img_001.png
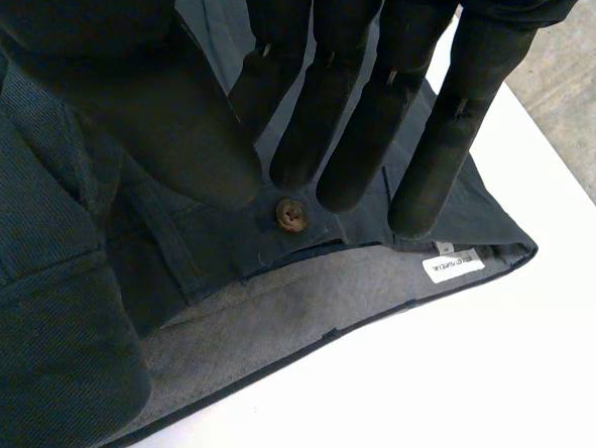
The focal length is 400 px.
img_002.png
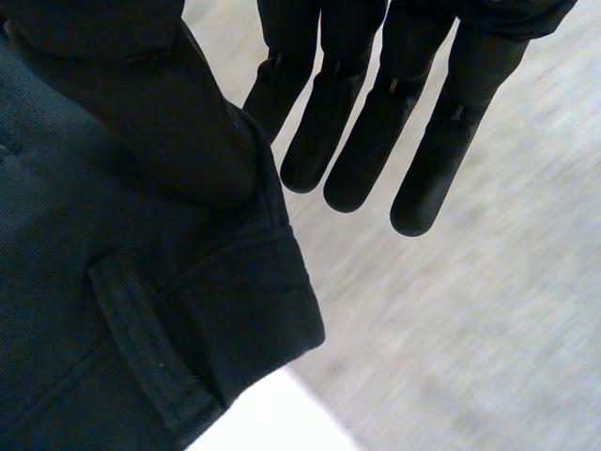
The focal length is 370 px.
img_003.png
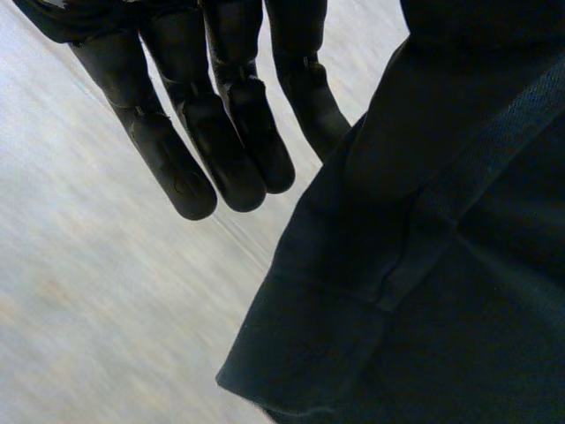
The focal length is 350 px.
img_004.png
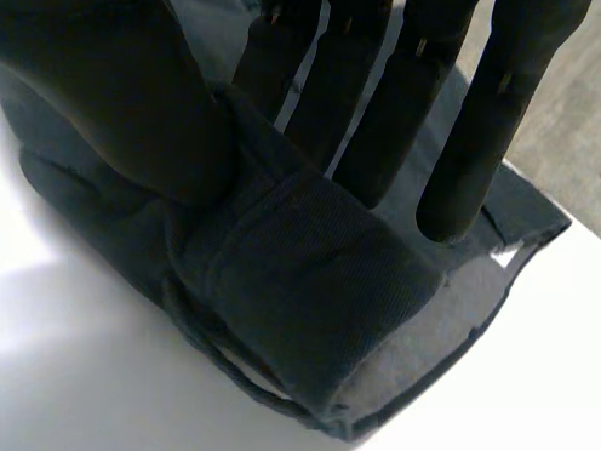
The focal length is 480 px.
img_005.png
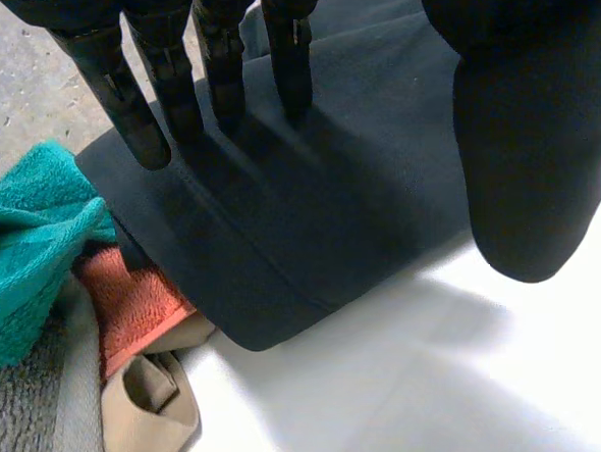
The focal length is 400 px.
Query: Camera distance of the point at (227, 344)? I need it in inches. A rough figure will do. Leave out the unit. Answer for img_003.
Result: 22
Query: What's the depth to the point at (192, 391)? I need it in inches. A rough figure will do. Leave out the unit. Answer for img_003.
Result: 21
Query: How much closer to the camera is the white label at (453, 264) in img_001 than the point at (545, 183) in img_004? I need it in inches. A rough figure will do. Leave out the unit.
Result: 13
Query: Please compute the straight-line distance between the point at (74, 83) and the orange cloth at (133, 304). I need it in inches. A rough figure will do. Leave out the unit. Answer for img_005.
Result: 18
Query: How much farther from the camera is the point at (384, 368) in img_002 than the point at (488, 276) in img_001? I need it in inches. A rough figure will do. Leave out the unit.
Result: 11
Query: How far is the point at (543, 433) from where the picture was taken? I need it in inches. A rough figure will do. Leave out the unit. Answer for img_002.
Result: 20
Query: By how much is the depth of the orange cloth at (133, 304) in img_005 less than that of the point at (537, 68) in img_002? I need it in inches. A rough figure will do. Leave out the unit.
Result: 13
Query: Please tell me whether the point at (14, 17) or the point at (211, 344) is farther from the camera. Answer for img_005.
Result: point at (14, 17)
